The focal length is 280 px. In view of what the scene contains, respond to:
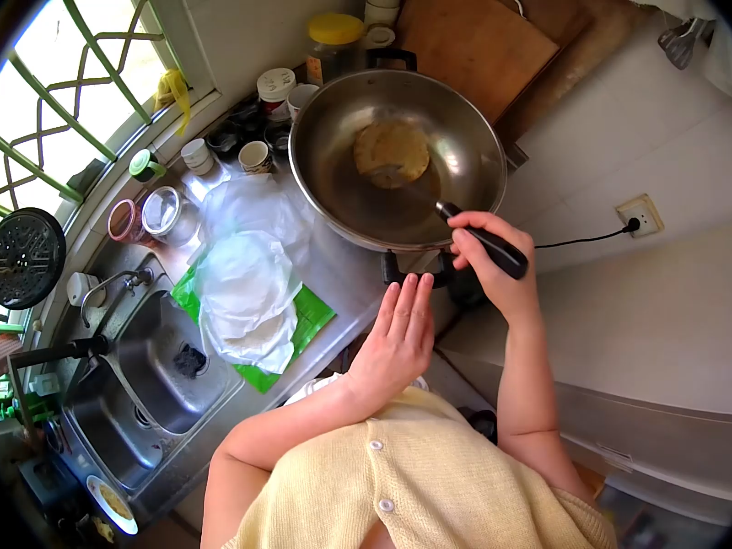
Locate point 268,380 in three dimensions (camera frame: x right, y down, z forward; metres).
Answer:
(-0.195, 0.209, 0.510)

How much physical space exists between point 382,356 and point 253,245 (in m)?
0.357

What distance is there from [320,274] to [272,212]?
0.167m

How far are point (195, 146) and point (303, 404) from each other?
0.563 metres

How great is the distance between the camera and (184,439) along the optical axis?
476mm

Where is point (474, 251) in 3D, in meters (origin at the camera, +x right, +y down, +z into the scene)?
(0.104, -0.022, 0.257)

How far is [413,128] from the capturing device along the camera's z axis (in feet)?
1.682

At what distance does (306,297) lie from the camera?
53.8 cm

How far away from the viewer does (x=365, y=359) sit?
30.3 centimetres

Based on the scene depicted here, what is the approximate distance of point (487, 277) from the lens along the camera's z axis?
255 mm

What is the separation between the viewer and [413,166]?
0.512 m

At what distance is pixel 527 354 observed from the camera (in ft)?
0.875

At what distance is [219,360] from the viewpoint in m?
0.668

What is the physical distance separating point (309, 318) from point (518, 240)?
1.342 feet

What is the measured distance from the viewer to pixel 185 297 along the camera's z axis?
0.501 meters

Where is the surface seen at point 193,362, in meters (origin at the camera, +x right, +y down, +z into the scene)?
(-0.494, 0.249, 0.667)

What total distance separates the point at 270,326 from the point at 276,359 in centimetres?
6.6
